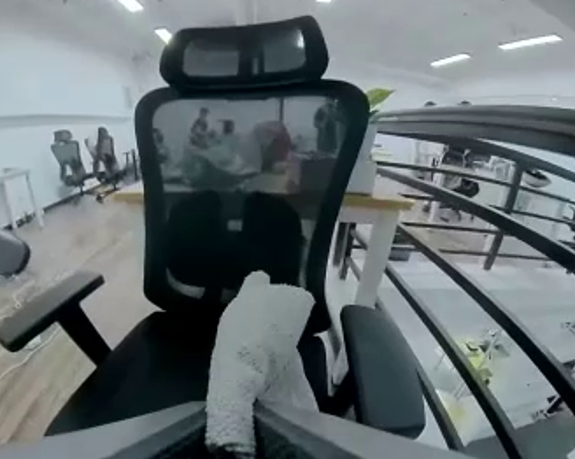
| sensor-to-white cloth at (258,346) distance | 105 millimeters |
| camera depth of the spot at (386,42) | 4633 millimeters |
| nearer the camera, the spot at (372,76) or the spot at (391,177) | the spot at (391,177) |
| the spot at (67,69) or the spot at (225,268) farther away | the spot at (67,69) |
| closer to camera (the spot at (146,405) vs the spot at (323,165)) | the spot at (146,405) |
| estimated 3D distance, the white cloth at (258,346) to the spot at (391,177) | 1064 millimeters |
| true distance the spot at (146,405) to the spot at (225,268) | 330 millimeters |
